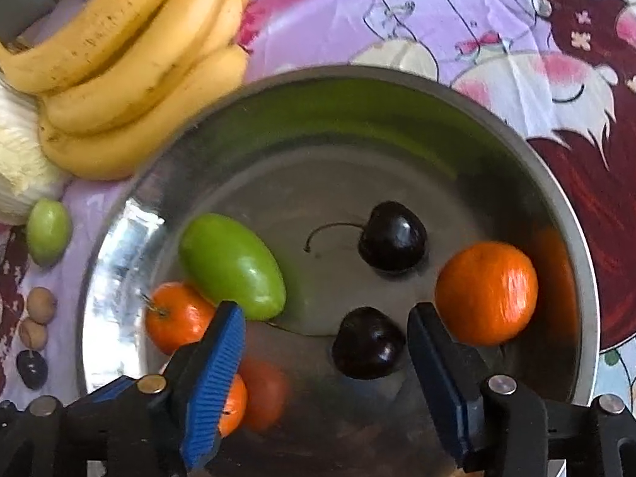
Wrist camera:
- If this photo were printed on clear film and viewed from the front, would the green fruit seen at (225, 259) be on the right or left of the larger orange seen at (488, 285)?
1. right
2. left
- 2.
- Which half of the photo should I crop off to keep the larger orange seen at (488, 285), right or left?
1. left
2. right
- 1.
- Trimming the picture strip by strip from its bottom, does the green fruit seen at (225, 259) survive longer than the dark cherry seen at (369, 342)?
1. yes
2. no
- 1.
- Moving a pointer rightward across the image, is the green fruit seen at (225, 259) reached after the dark cherry seen at (369, 342)?
1. no
2. yes
- 1.
